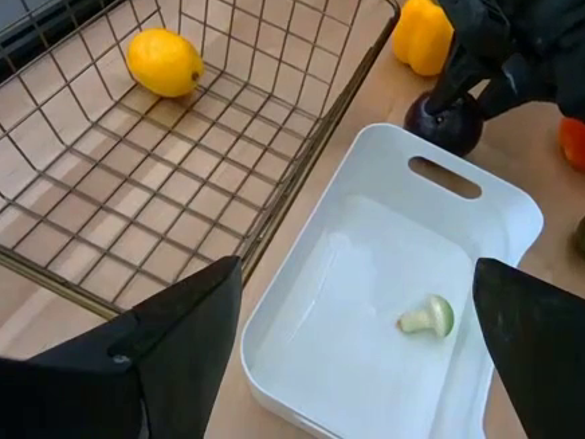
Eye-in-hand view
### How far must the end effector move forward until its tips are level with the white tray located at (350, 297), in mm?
177 millimeters

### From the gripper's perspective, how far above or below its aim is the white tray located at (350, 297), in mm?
118 millimeters down

